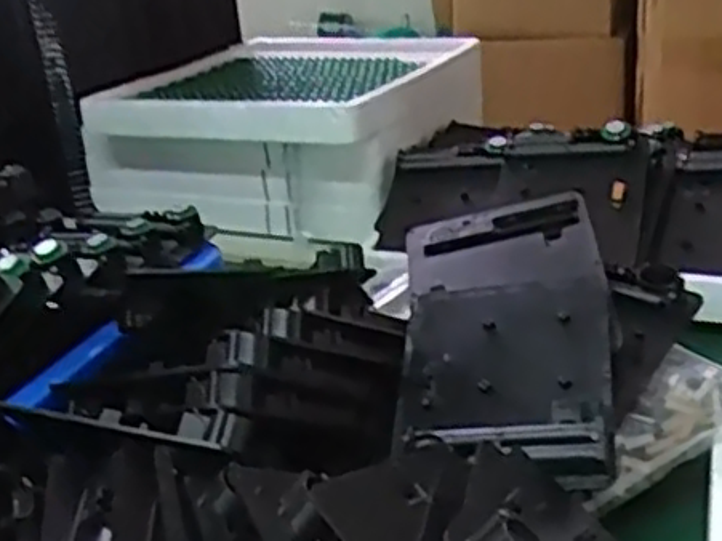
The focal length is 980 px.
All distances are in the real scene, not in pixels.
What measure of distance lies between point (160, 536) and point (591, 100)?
6.619ft

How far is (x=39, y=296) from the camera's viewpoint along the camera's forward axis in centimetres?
53.2

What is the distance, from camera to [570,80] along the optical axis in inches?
88.03

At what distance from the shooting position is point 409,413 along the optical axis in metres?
0.514

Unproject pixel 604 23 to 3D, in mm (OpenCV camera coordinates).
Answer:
(531, -540, 2151)

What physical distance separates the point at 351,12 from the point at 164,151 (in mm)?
1943

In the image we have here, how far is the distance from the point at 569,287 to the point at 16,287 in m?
0.301

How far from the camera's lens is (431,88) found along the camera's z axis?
931 millimetres

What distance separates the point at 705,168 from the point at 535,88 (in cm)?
155.4

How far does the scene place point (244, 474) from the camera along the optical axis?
0.376 metres

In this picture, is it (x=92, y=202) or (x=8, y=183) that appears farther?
(x=92, y=202)

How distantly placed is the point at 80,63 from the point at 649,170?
0.552 meters

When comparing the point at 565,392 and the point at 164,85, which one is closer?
the point at 565,392

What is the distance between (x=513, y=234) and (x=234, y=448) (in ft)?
0.837

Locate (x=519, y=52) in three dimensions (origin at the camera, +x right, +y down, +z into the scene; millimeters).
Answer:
(362, -499, 2248)

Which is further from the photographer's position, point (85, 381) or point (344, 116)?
point (344, 116)

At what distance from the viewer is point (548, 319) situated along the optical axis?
0.537 metres

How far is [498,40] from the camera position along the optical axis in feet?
7.379

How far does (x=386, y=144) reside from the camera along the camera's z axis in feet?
2.783

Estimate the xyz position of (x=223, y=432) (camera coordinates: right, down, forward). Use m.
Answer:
(-0.059, 0.070, 0.419)

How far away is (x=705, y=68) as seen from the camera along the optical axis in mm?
1940

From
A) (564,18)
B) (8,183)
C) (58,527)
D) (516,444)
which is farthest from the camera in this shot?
(564,18)

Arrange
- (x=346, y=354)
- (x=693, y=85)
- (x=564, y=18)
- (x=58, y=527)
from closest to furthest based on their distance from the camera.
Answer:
1. (x=58, y=527)
2. (x=346, y=354)
3. (x=693, y=85)
4. (x=564, y=18)
